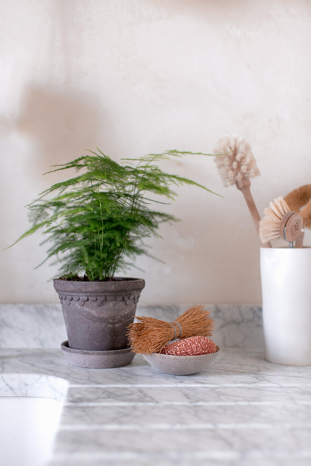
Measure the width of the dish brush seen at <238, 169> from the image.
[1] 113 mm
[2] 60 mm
2
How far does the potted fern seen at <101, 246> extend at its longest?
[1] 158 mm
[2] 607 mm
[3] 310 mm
3
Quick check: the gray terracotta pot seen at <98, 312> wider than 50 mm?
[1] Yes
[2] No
1
